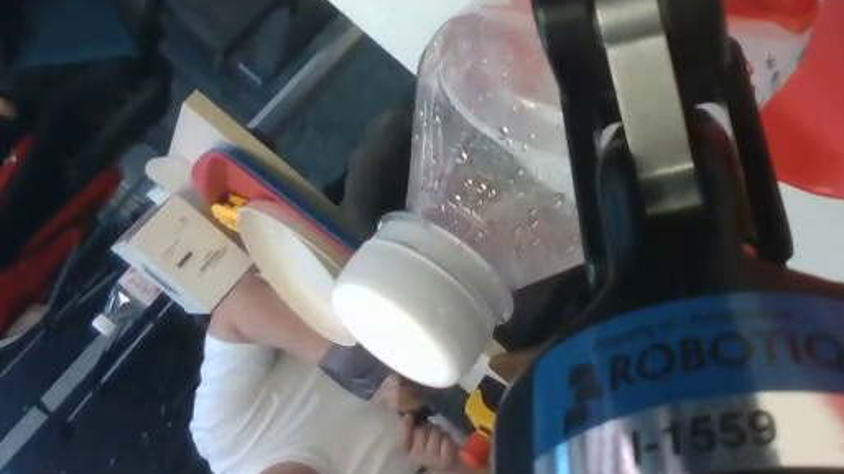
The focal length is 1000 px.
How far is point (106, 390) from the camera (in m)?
3.760
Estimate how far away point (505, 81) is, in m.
0.225
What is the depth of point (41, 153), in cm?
238.4
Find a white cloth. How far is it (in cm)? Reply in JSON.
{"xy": [268, 410], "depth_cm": 177.4}
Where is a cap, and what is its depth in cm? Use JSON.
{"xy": [418, 298], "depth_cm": 23.0}
